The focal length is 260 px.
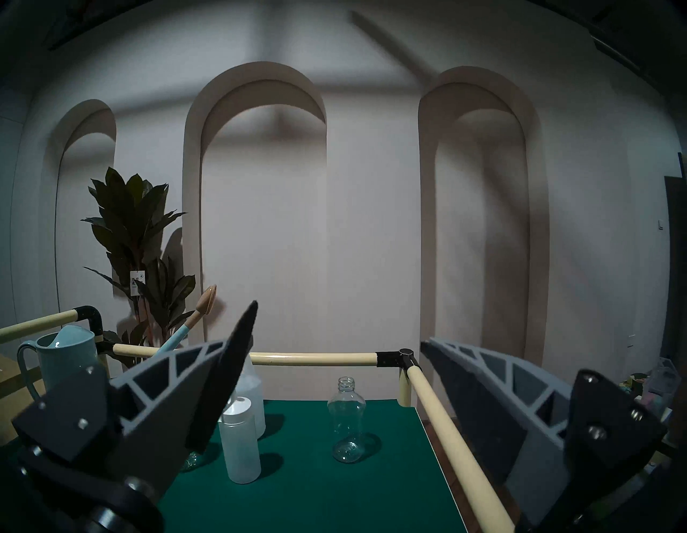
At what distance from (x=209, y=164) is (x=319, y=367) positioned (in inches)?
55.05

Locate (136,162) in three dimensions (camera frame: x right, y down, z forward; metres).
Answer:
(-1.175, -0.601, 1.335)

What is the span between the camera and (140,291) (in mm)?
1217

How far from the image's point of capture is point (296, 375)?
1.50 metres

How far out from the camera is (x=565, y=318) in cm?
139.0

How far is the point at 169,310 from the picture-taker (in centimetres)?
132.6

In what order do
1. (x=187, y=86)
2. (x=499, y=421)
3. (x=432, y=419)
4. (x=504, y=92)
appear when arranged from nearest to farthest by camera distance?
(x=499, y=421), (x=432, y=419), (x=187, y=86), (x=504, y=92)

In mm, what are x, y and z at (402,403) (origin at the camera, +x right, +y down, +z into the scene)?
(136, 301, 551)

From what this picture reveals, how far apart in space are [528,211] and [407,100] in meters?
1.04

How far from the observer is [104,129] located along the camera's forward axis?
1490mm

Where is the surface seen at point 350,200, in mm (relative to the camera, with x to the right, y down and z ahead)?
(55, -348, 1373)

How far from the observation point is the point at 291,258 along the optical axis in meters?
1.56

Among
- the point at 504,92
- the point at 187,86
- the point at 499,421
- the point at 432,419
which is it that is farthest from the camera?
the point at 504,92

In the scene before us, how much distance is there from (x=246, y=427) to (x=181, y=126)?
1.60m

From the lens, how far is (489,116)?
1.54 meters

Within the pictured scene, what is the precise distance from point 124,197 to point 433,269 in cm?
167.4

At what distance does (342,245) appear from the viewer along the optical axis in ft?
4.55

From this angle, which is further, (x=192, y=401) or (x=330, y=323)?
(x=330, y=323)

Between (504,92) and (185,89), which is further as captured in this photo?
(504,92)

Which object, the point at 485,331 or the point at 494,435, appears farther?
the point at 485,331

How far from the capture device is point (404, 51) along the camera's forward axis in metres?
1.33

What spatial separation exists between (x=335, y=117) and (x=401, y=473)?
4.887ft

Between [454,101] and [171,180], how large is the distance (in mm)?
1768
